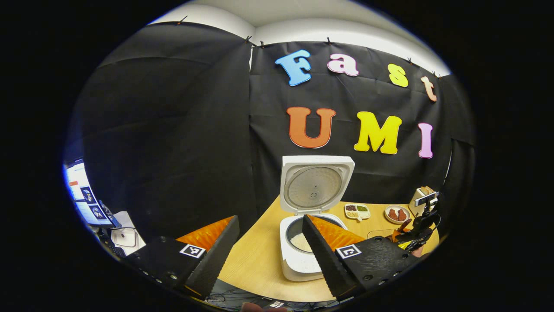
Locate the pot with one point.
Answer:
[301, 242]

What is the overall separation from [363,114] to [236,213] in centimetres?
109.6

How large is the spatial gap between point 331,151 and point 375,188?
1.411 feet

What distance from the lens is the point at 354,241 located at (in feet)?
0.249

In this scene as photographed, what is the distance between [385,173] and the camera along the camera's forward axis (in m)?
0.684

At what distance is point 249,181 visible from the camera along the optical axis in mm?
934

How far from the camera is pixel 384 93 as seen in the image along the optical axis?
594mm

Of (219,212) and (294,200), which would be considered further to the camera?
(219,212)

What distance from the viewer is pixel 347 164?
14.26 inches

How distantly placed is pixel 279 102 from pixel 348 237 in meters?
0.874

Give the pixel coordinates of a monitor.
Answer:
(84, 195)

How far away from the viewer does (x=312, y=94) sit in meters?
0.765

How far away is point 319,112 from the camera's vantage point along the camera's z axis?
0.773 metres

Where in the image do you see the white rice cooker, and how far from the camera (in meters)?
(298,259), 0.249 meters

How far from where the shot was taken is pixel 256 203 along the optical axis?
3.312 feet

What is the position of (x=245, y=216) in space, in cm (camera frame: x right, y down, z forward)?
(-22.8, 50.5, 91.8)

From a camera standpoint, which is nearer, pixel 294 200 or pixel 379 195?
pixel 294 200

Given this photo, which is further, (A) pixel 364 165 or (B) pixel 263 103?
(B) pixel 263 103

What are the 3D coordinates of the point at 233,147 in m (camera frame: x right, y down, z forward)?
(-0.251, -0.063, 0.795)

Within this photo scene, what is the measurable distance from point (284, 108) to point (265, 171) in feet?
1.588
